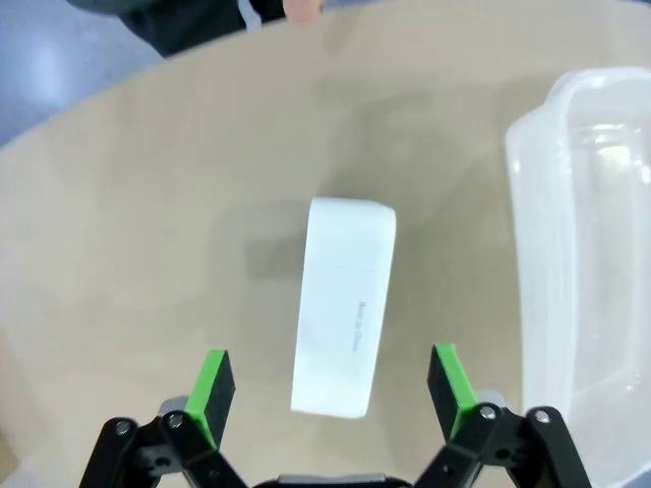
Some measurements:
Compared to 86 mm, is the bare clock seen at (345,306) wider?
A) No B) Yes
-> A
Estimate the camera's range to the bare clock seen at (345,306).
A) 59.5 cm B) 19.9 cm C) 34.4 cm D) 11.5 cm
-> B
